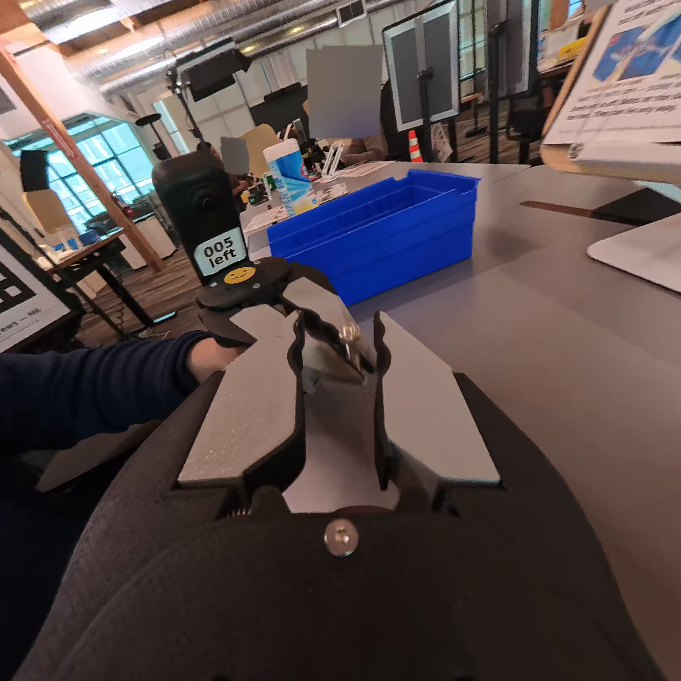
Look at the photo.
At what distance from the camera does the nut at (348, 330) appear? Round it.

5 inches.

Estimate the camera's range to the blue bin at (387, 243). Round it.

14 inches.

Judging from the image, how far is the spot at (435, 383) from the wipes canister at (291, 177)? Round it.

29 inches.

